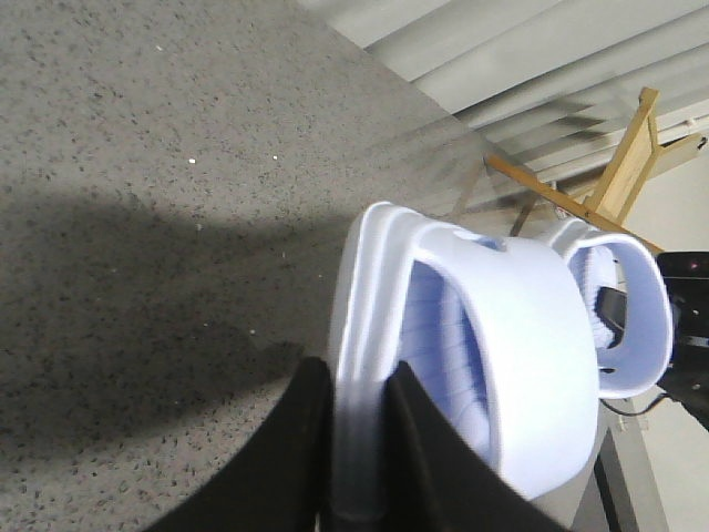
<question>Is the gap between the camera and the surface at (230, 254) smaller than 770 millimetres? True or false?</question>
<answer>true</answer>
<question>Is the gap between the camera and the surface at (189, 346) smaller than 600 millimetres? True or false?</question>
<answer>true</answer>
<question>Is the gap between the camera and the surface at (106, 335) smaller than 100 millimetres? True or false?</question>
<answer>false</answer>
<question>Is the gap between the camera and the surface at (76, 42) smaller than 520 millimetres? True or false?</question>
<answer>true</answer>
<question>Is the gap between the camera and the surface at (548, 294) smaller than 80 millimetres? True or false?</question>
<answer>false</answer>
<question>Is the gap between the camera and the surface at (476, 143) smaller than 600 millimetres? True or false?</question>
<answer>false</answer>
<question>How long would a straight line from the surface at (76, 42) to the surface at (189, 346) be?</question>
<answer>159 millimetres</answer>
